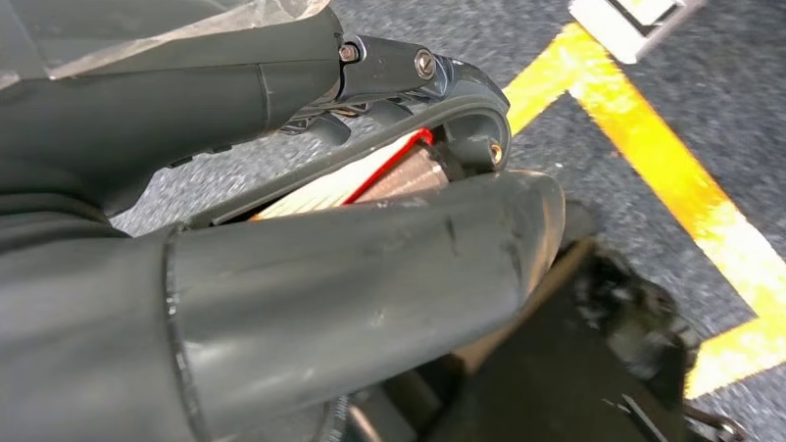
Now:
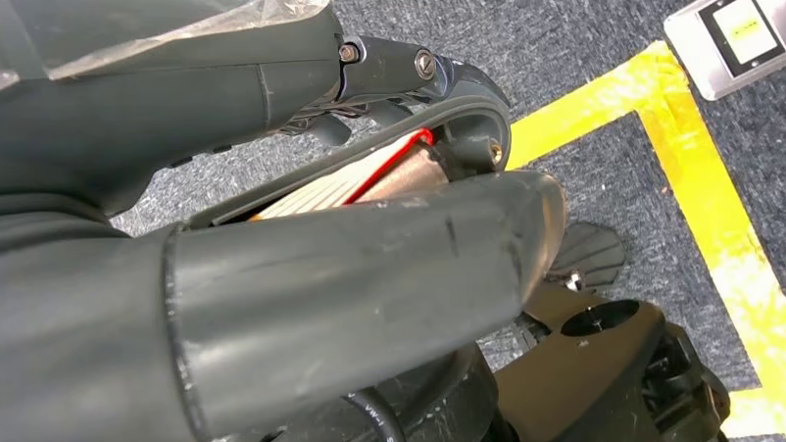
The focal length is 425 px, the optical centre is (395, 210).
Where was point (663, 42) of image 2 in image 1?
[573, 24]
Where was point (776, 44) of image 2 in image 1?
[673, 2]
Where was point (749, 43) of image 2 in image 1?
[647, 6]
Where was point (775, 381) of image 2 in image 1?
[768, 308]
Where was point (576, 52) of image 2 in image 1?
[501, 50]
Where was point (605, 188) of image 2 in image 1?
[561, 166]
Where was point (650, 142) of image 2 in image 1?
[589, 114]
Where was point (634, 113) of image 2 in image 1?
[567, 92]
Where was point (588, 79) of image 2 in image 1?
[518, 72]
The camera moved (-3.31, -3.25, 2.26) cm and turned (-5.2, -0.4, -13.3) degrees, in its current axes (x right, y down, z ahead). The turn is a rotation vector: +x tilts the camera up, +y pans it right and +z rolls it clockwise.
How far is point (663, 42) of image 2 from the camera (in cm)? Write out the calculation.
Same point in image 1: (573, 24)
Lens distortion: small
Without the rotation = (573, 24) rotated by (5.2, 0.4, 13.3) degrees = (628, 25)
Parallax in x = 628 − 663 = -35 px
Pixels from centre = 628 − 395 = 233 px
Depth = (focal length × move right − pixels from centre × move ahead) ÷ parallax = (425 × (-3.31) − 233 × 2.26) ÷ (-35) = (-1406.75 − 526.58) ÷ (-35) = -1933.33 ÷ (-35) = 55.2 cm
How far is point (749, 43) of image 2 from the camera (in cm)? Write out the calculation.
Same point in image 1: (647, 6)
Lens distortion: small
Without the rotation = (647, 6) rotated by (5.2, 0.4, 13.3) degrees = (709, 24)
Parallax in x = 709 − 749 = -40 px
Pixels from centre = 709 − 395 = 314 px
Depth = (focal length × move right − pixels from centre × move ahead) ÷ parallax = (425 × (-3.31) − 314 × 2.26) ÷ (-40) = (-1406.75 − 709.64) ÷ (-40) = -2116.39 ÷ (-40) = 52.9 cm
